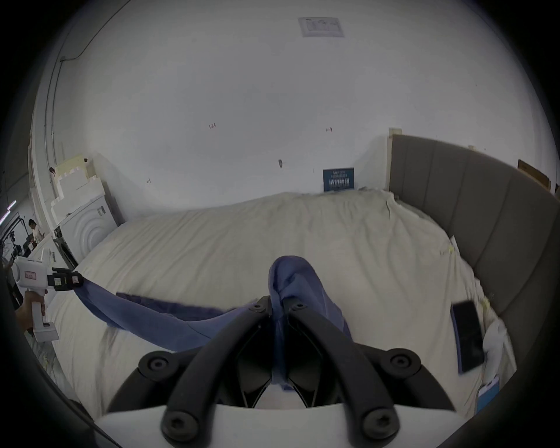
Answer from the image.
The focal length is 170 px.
Q: Depth comparison between pixel column 354, row 286 and pixel column 143, row 267: which is farther? Use a full sentence.
A: Of pixel column 354, row 286 and pixel column 143, row 267, the more distant from the viewpoint is pixel column 143, row 267.
Q: Could you work out the distance between pixel column 308, row 189 and pixel column 171, row 263, in mm? Use a full sentence.
A: From pixel column 308, row 189 to pixel column 171, row 263 it is 767 mm.
Q: In this image, which is closer: pixel column 171, row 263 or pixel column 365, row 323? Use a full sentence.
A: Comparing pixel column 171, row 263 and pixel column 365, row 323, the smaller distance from the camera belongs to pixel column 365, row 323.
Q: distance pixel column 387, row 246 and pixel column 365, row 323
Answer in mm. Use a full sentence.
A: Pixel column 387, row 246 and pixel column 365, row 323 are 240 mm apart.
Q: Could you estimate how far pixel column 387, row 246 is from the camera, in mm? Use a full sentence.
A: Relative to the camera, pixel column 387, row 246 sits at a depth of 401 mm.
Q: Give the depth of pixel column 308, row 189 relative to the camera. Answer in mm. Use a full sentence.
A: The range from the camera to pixel column 308, row 189 is 920 mm.
